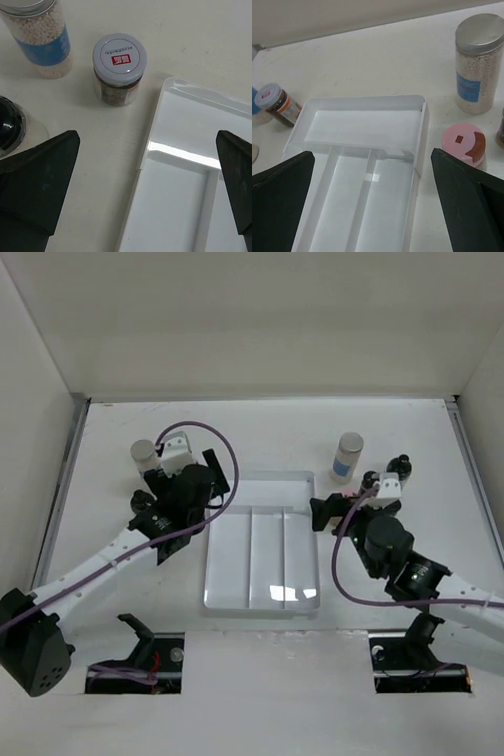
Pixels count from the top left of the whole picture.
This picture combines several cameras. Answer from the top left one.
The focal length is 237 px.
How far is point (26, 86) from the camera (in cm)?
32.8
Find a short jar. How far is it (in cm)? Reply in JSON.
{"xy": [119, 69], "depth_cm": 26.1}
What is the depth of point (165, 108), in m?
0.358
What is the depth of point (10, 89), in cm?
32.3
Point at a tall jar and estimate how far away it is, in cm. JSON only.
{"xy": [31, 22], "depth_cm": 22.1}
